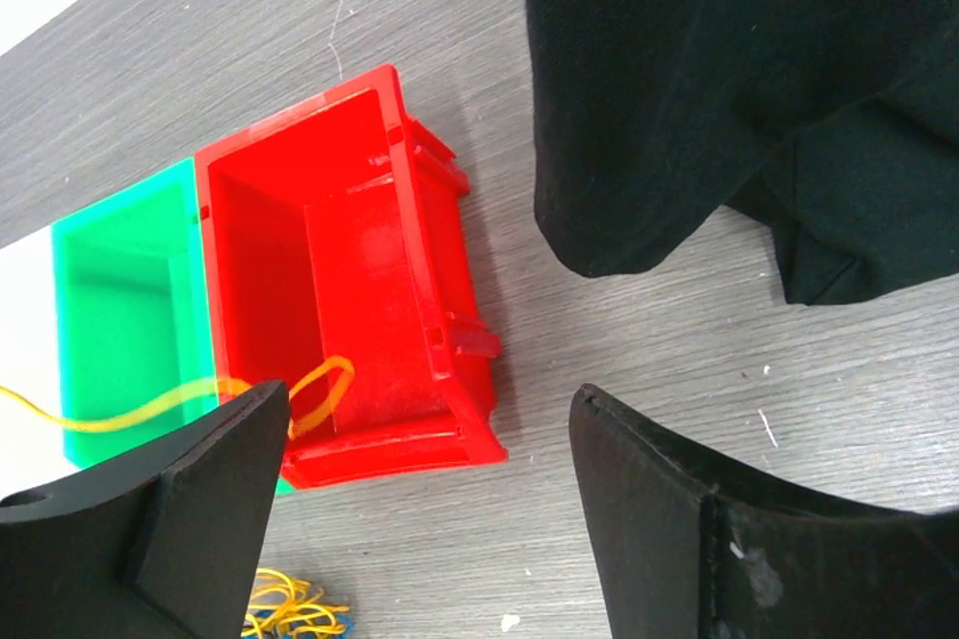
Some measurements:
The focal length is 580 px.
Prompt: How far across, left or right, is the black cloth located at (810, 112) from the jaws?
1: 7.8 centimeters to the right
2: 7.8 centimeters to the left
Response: 1

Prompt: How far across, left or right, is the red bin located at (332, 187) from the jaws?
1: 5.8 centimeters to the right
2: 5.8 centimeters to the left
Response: 2

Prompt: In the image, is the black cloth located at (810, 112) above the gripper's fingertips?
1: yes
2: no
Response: 1

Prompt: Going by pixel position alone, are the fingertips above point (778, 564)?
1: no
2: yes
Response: 2

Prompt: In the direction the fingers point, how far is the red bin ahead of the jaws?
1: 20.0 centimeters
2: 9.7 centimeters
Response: 1

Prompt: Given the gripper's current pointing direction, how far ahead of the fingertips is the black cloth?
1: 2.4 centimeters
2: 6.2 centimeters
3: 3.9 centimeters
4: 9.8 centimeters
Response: 1

